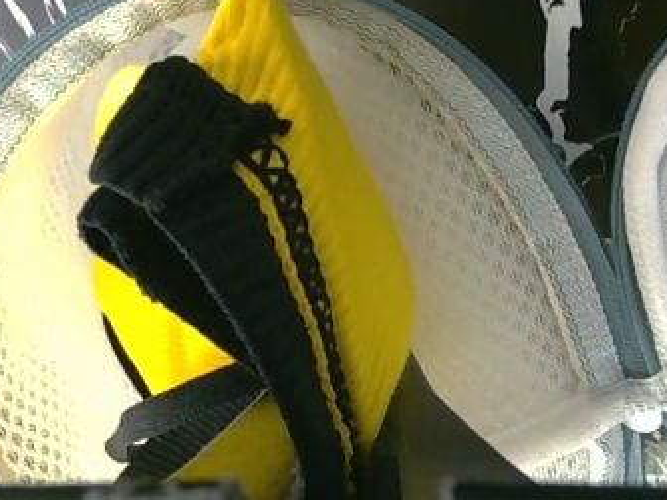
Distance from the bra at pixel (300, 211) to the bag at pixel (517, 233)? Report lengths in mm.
57 millimetres
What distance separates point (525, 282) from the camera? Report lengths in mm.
144 millimetres
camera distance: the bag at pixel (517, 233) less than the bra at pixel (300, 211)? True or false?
false
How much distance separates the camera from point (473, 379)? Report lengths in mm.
146 millimetres
